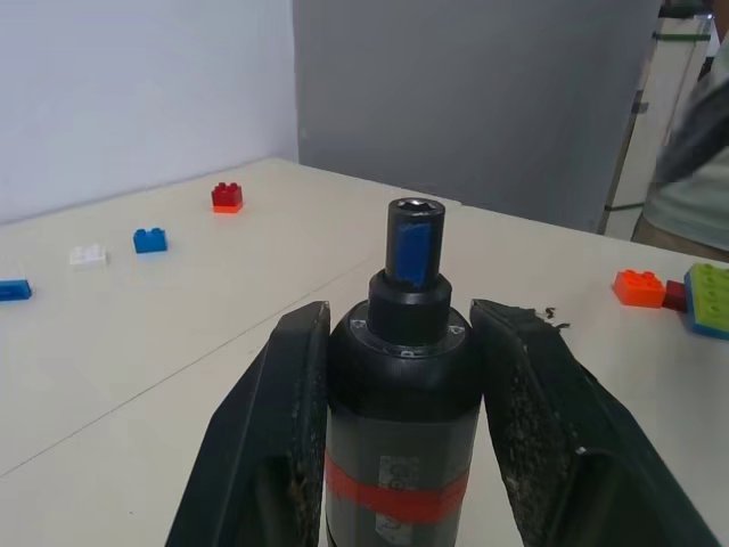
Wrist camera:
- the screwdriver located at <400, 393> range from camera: 0.082 m
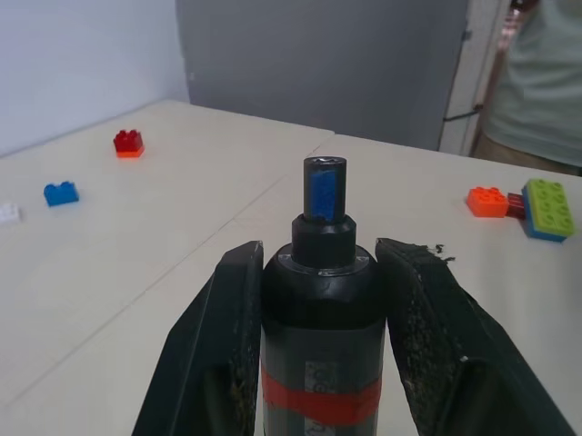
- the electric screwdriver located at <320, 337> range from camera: 0.082 m
